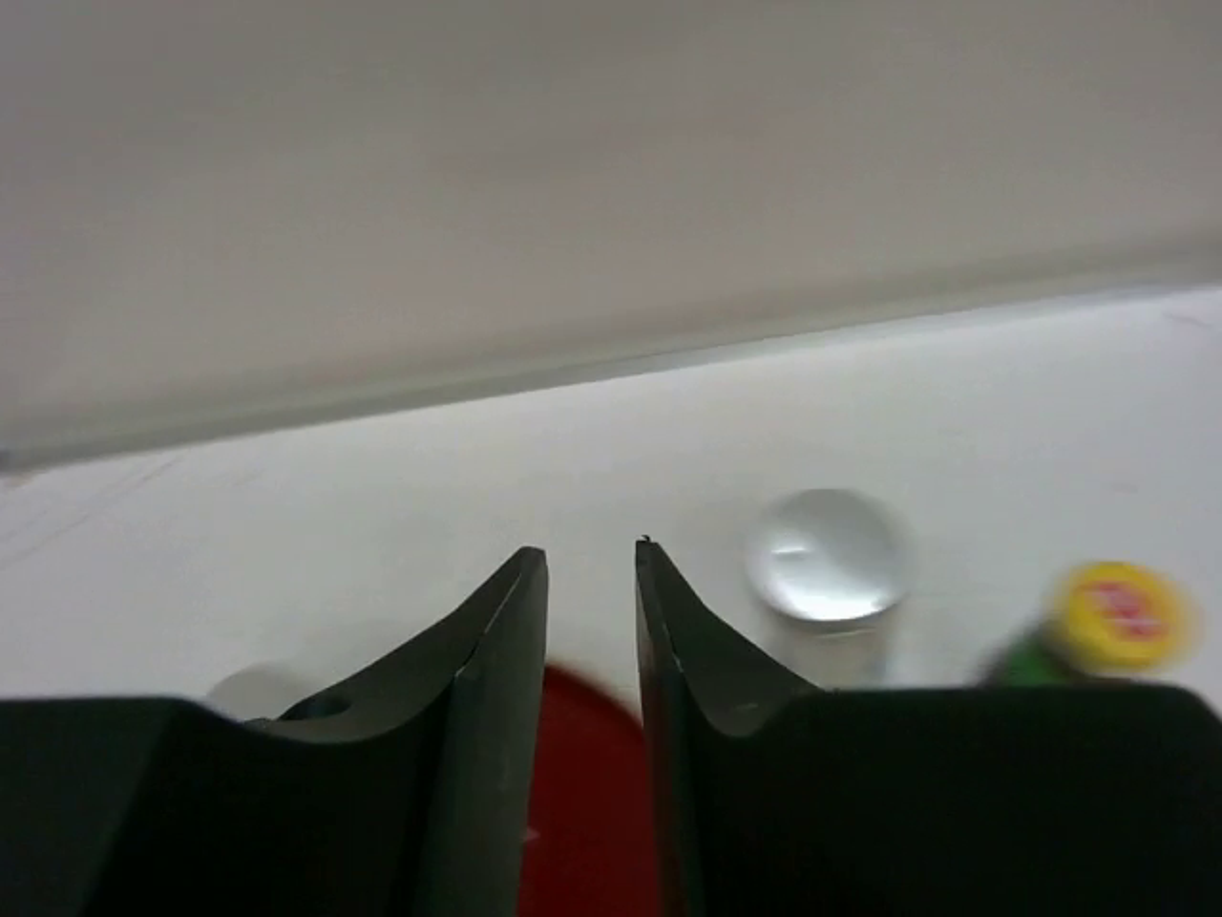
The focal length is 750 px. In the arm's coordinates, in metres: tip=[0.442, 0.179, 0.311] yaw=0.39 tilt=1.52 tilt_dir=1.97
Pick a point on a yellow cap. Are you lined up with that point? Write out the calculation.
Yellow cap: pixel (1117, 616)
Where the gripper would land if lowered vertically: (748, 842)
Offset right in the picture: about 0.131 m
Offset up in the picture: about 0.021 m
Picture right, in the arm's axes = (cos(yaw), sin(yaw)) = (cos(0.39), sin(0.39)) = (0.925, 0.380)
Picture up, in the arm's axes = (-sin(yaw), cos(yaw)) = (-0.380, 0.925)
Move = offset right * picture right + offset up * picture up = 0.131 * (0.925, 0.380) + 0.021 * (-0.380, 0.925) = (0.113, 0.069) m
Target = tip + move = (0.442, 0.179) + (0.113, 0.069) = (0.555, 0.248) m
Distance to move = sqrt(0.113^2 + 0.069^2) = 0.132 m
Lined up (within 0.02 m)? 0.132 >= 0.02, so no
